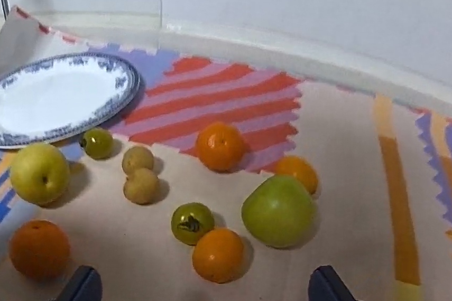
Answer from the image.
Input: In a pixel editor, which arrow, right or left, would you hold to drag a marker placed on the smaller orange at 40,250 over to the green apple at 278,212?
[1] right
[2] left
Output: [1]
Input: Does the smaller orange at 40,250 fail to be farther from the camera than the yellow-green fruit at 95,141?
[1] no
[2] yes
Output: [2]
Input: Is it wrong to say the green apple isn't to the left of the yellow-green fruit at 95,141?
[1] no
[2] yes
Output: [1]
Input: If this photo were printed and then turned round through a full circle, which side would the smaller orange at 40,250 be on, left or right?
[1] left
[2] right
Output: [1]
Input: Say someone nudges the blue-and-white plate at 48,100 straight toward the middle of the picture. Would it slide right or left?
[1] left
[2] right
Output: [2]
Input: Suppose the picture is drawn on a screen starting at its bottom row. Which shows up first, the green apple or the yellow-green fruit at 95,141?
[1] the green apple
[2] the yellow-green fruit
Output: [1]
